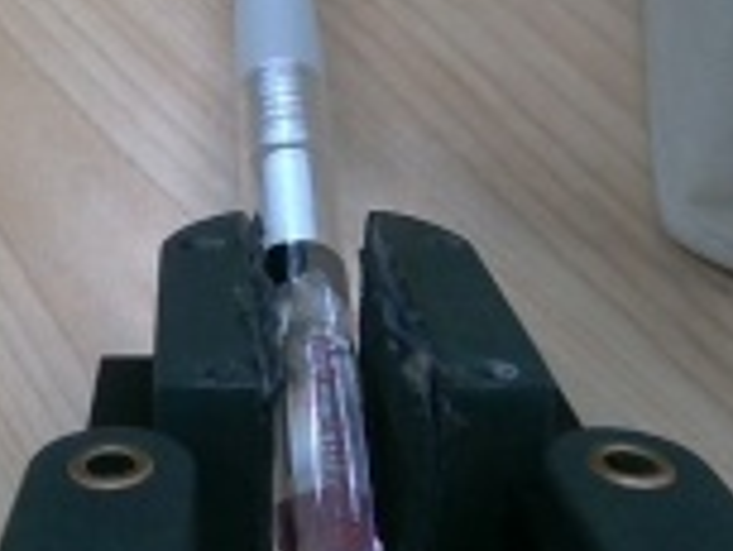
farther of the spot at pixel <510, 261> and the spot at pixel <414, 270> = the spot at pixel <510, 261>
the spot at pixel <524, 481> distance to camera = 8 centimetres
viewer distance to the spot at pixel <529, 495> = 8 centimetres
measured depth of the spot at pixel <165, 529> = 6 centimetres
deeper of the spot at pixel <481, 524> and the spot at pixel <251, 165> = the spot at pixel <251, 165>
